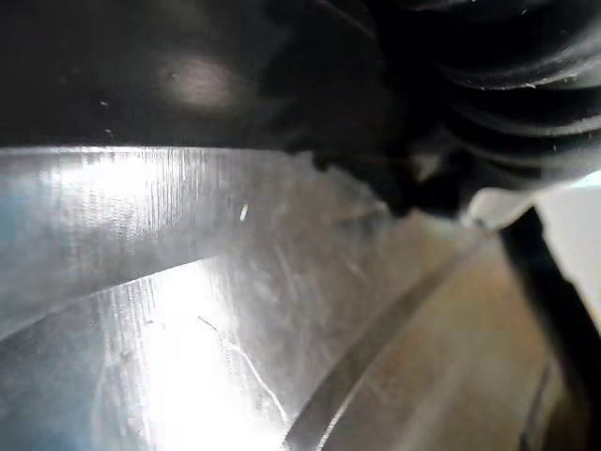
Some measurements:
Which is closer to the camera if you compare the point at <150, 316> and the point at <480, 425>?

point at <150, 316>

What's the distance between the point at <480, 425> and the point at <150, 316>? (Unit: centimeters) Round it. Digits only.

10

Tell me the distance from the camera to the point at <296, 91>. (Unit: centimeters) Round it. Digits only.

6

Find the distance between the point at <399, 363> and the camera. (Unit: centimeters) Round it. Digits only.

9

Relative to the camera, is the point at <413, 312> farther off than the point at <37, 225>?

yes

